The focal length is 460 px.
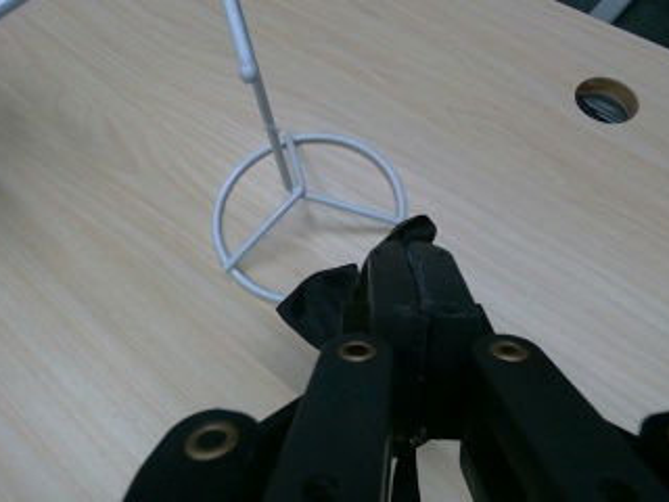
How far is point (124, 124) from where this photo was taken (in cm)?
37.8

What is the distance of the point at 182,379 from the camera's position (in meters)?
0.284

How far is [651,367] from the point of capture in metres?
0.260

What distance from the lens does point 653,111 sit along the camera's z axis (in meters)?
0.337

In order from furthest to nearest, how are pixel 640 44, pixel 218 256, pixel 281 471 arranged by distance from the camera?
1. pixel 640 44
2. pixel 218 256
3. pixel 281 471

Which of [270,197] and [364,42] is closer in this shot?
[270,197]

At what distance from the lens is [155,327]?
300 mm

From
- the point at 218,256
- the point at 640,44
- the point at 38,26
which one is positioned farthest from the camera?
the point at 38,26

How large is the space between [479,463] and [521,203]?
0.275m

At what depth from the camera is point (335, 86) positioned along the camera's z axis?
375 mm

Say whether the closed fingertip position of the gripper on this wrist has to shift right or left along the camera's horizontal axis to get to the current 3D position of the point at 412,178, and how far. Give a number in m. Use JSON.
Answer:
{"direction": "right", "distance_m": 0.041}

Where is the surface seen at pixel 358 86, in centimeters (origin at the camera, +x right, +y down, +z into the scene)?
(2.0, -13.5, 37.3)

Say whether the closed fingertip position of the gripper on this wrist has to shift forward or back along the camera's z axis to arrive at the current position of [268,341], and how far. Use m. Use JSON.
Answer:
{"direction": "forward", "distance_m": 0.177}

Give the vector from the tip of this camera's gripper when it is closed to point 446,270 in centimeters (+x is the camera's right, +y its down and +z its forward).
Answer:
(0.8, -0.2, -1.0)

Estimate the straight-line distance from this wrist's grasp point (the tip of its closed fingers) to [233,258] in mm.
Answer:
208

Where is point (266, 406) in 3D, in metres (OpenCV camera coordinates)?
(-0.040, 0.092, 0.272)

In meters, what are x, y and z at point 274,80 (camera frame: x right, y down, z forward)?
(-0.049, -0.143, 0.384)

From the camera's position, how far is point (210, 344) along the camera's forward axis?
0.292 metres

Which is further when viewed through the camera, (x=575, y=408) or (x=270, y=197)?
(x=270, y=197)

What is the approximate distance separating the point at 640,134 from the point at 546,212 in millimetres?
107

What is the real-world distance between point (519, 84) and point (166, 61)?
301mm

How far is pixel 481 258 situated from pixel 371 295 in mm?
228

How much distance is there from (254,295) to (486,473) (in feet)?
0.804

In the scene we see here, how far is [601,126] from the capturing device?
13.24 inches

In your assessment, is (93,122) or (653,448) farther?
(93,122)

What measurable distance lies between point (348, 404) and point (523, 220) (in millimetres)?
283

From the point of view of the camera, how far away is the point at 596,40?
372 millimetres
